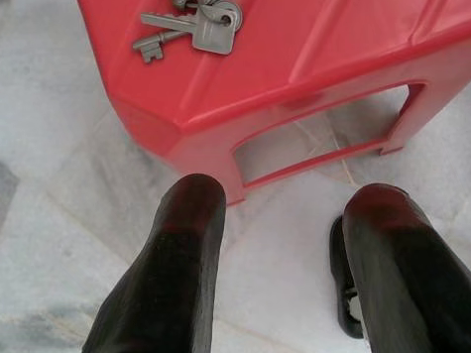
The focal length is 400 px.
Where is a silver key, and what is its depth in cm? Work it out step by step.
Pixel: (210, 25)
Opposite edges: (142, 13), (234, 33)
Apparent size = sqrt((234 - 142)^2 + (33 - 13)^2) = 94 px
True size: about 5.3 cm
Distance = focal length * true size / apparent size = 400 * 5.3 / 94 = 22.6 cm
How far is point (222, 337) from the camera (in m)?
0.650
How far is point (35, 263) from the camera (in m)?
0.693
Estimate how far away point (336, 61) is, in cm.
21.7
